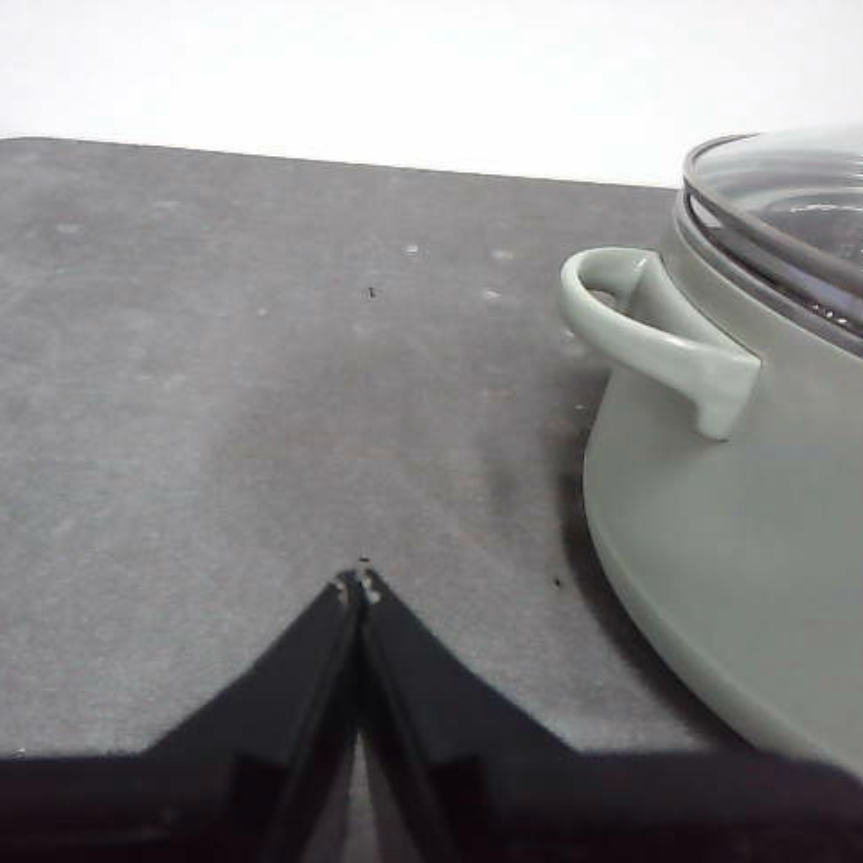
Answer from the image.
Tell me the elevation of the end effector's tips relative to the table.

Around 11.7 centimetres

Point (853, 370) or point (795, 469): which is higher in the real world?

Point (853, 370)

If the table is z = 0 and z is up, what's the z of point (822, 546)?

Around 8.9 centimetres

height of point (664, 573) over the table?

Around 4.9 centimetres

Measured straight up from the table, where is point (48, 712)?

Around 0.0 centimetres

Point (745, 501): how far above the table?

Around 8.7 centimetres

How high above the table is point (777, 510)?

Around 9.0 centimetres

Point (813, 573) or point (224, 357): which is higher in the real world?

Point (813, 573)

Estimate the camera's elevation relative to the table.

Around 21.3 centimetres

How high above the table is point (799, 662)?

Around 5.6 centimetres

